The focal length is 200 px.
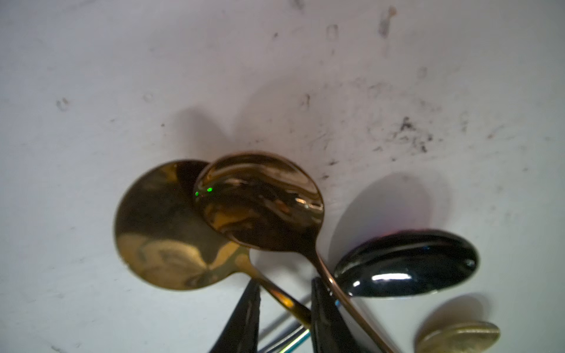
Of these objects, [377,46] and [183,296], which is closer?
[377,46]

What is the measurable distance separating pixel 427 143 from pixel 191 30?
0.296 ft

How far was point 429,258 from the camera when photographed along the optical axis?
78mm

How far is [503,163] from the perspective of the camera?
0.08 m

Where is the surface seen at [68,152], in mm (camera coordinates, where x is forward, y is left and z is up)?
(70, 75, 8)

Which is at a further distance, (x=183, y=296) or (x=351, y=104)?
(x=183, y=296)

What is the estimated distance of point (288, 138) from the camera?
7.3cm

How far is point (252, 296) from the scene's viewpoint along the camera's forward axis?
0.263 ft

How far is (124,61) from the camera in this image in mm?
62

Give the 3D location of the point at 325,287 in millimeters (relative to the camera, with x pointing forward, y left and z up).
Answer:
(85, -19, -45)

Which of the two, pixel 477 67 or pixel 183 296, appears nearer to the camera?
pixel 477 67

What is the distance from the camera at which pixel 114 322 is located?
9.8 centimetres

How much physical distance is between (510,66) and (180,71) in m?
0.11

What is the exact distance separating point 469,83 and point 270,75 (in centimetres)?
7.0

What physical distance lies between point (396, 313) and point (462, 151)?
84 mm

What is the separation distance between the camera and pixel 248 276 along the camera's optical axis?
0.09m

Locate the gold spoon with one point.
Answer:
(159, 232)

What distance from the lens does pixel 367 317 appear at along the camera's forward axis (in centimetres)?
10.6
